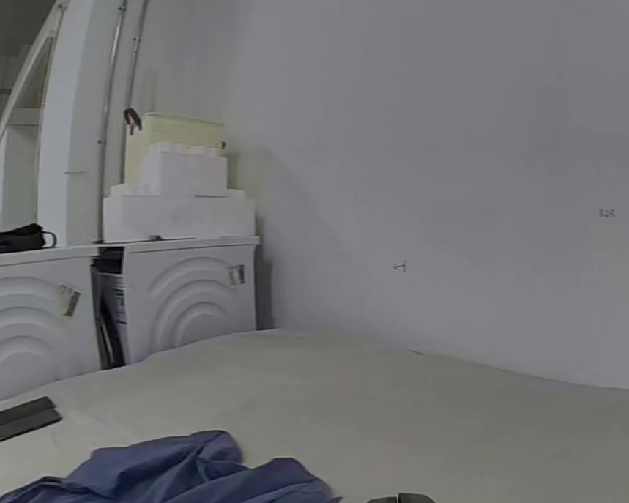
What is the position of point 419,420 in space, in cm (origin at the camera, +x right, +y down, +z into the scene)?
(19.3, 31.8, 72.0)

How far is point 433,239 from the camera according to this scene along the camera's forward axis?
49.82 inches

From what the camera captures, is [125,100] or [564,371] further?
[125,100]

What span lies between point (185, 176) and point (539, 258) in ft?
3.929

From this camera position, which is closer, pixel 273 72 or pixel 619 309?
pixel 619 309

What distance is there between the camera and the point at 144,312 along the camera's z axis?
1.284 meters

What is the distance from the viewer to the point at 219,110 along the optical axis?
203.9 centimetres

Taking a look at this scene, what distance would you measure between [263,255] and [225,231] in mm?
257

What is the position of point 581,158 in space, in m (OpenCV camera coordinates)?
(0.696, -0.279, 0.952)

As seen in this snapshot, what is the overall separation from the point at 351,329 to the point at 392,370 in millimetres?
455

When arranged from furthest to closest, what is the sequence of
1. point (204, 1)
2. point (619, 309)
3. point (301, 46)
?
point (204, 1)
point (301, 46)
point (619, 309)

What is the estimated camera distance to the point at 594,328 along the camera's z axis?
36.16 inches

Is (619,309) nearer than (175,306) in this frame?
Yes

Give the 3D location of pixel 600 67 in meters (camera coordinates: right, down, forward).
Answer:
(0.743, -0.549, 0.900)

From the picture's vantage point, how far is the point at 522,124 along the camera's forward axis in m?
1.064

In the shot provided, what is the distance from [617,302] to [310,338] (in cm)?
93.9

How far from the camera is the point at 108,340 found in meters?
1.254

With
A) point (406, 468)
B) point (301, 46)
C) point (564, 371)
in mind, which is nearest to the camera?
point (406, 468)

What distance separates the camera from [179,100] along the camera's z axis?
2272mm

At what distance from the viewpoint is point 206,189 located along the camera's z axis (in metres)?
1.541

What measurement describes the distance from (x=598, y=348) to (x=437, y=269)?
54.2 cm

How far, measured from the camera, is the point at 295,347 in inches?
48.96

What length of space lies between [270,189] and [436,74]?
834 mm
